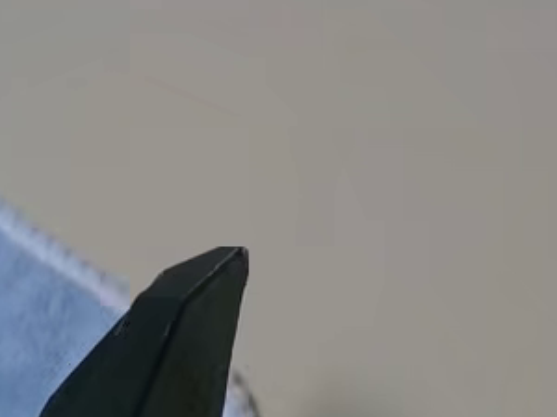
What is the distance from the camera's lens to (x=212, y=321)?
108 mm

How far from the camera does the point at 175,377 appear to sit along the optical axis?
0.09 metres

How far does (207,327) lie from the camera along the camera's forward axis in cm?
10.5

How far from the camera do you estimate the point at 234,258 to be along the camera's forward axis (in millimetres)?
118

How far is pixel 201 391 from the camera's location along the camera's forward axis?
10.2 cm
